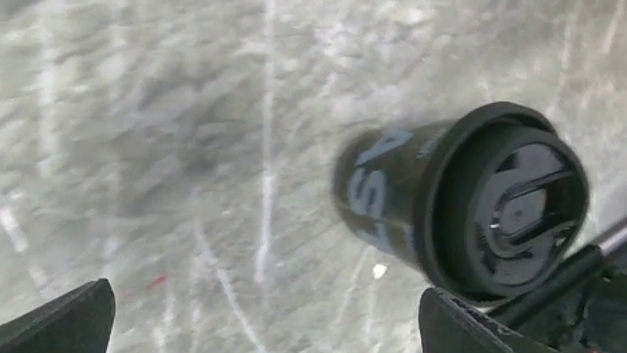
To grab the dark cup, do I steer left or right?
It's right for the dark cup.
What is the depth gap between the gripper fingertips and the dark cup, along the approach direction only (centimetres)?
Approximately 6.6 cm.
